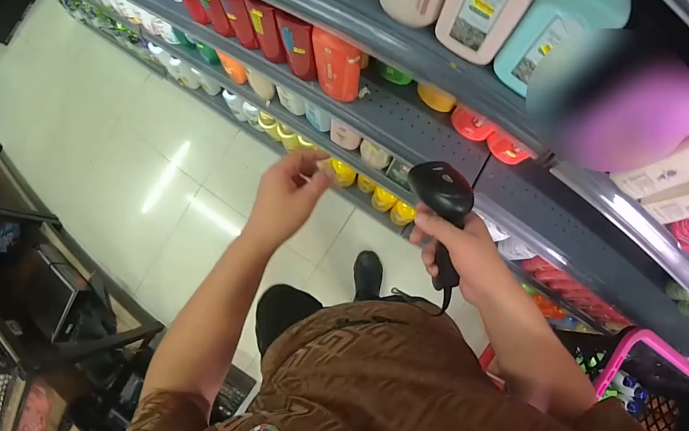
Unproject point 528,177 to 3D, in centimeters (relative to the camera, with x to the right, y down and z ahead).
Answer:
(38.1, -7.2, 69.9)

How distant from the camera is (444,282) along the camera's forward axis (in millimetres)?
454

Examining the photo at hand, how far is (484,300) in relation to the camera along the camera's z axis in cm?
39.6

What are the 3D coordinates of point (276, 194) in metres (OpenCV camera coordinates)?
(-0.080, -0.024, 0.435)

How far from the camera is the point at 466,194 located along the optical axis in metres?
0.410

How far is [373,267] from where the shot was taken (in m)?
1.432

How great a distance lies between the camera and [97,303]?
1222mm

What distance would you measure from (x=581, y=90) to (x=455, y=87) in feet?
0.490

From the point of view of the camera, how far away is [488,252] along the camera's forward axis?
399 millimetres

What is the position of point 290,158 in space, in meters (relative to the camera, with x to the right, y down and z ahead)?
(-0.069, -0.072, 0.465)

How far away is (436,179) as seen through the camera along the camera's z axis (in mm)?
423

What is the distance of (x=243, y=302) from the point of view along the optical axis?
425mm

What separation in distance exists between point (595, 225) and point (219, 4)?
905 mm

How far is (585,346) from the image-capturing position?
75.1 centimetres
